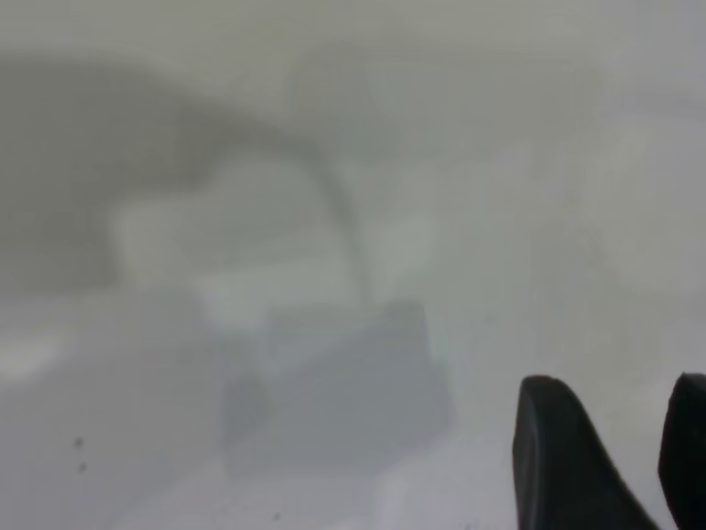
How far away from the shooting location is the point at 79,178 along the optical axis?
0.14 meters

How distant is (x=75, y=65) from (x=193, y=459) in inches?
3.49

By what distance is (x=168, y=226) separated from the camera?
0.15 meters

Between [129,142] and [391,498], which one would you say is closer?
[129,142]

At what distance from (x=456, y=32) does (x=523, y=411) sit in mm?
102

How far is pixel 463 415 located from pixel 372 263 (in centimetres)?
5.6

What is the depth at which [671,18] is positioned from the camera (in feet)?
0.70

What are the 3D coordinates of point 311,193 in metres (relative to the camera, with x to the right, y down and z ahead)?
(-0.012, -0.019, 0.161)

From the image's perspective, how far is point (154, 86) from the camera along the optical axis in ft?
0.46

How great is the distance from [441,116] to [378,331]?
0.06m

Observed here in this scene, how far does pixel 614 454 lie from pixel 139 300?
0.17 m

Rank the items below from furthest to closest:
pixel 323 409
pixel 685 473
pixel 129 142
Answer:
pixel 323 409 > pixel 129 142 > pixel 685 473

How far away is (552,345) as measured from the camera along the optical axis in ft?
0.68

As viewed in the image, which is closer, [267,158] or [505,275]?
[267,158]

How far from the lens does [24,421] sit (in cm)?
13.8

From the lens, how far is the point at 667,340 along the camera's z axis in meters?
0.23

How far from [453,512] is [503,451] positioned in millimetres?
24

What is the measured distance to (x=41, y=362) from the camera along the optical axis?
138 millimetres

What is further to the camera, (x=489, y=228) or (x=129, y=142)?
(x=489, y=228)

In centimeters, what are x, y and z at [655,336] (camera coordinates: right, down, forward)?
(10.0, 2.1, 23.2)

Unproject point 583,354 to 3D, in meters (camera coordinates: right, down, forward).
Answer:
(0.071, 0.026, 0.215)

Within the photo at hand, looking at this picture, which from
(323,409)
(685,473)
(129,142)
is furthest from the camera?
(323,409)

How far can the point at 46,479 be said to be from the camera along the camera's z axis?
142mm
